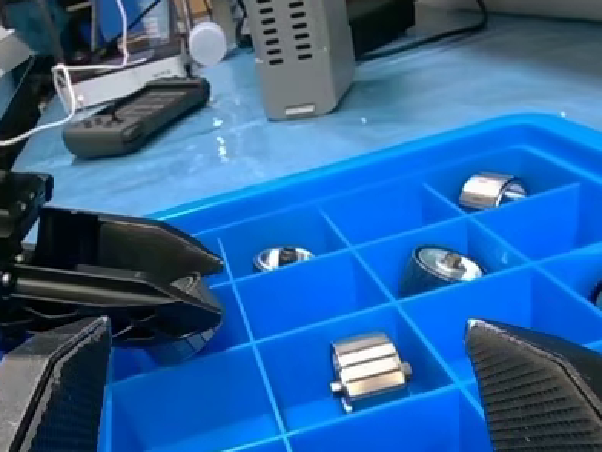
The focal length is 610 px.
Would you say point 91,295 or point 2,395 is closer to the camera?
point 2,395

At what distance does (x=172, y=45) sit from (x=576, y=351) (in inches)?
38.40

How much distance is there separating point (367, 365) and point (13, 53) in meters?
0.159

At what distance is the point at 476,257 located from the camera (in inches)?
10.76

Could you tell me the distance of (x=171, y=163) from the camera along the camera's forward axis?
56.0cm

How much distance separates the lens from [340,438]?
0.593 ft

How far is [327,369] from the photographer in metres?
0.228

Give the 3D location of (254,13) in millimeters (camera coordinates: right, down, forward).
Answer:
(-46, -204, 596)

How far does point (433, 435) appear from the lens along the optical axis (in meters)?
0.189

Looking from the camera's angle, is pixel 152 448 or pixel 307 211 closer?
pixel 152 448

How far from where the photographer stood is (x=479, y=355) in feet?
0.349

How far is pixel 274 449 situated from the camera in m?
0.176

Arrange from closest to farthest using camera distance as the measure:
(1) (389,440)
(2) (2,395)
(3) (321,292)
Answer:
(2) (2,395), (1) (389,440), (3) (321,292)

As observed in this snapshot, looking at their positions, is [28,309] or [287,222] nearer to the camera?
[28,309]

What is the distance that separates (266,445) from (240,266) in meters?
0.145

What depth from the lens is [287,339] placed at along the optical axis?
22.1 cm

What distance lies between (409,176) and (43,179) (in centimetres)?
18.4

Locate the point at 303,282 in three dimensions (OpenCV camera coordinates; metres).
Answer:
(0.001, 0.025, 0.267)

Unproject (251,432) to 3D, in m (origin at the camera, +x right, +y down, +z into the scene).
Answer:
(-0.019, 0.079, 0.223)

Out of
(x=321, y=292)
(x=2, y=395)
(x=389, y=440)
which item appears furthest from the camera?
(x=321, y=292)

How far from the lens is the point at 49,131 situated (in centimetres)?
80.6

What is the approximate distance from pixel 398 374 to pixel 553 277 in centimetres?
7.0

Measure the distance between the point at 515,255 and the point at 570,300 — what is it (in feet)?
0.105
